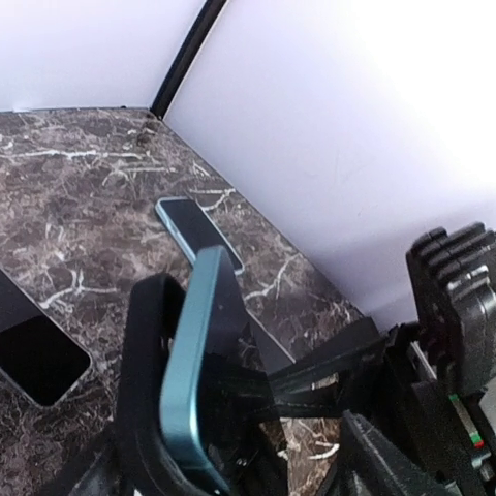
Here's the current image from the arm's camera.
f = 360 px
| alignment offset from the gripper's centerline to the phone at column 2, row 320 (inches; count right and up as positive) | (-8.1, -3.2) |
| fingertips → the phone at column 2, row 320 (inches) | 10.7 |
